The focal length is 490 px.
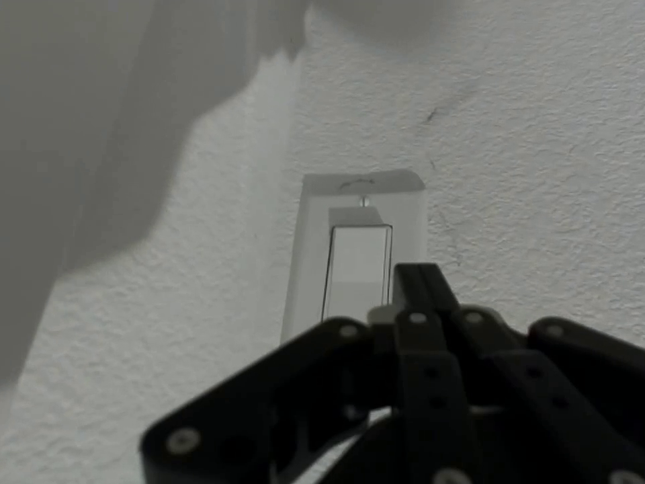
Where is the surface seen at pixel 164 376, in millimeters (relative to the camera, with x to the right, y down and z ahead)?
(-62, 53, 193)

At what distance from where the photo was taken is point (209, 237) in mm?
229

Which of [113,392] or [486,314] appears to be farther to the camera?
[113,392]

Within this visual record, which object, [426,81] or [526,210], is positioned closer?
[526,210]

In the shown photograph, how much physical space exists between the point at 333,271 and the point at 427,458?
0.622 ft

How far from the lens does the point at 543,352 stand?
114 millimetres

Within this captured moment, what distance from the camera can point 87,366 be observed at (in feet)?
0.52

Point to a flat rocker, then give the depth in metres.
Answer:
[359,255], 0.262 metres

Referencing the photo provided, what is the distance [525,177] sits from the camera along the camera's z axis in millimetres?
259

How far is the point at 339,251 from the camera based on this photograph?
0.871 ft

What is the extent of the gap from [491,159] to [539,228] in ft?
0.16

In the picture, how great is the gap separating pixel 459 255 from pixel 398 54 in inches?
5.79

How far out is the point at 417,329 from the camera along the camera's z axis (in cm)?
12.2

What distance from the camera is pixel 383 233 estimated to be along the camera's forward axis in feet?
0.86

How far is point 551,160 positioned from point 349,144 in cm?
11.3

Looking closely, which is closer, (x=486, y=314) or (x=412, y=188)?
(x=486, y=314)

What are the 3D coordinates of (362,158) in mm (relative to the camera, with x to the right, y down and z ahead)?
(24, -50, 292)

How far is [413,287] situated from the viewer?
148 millimetres
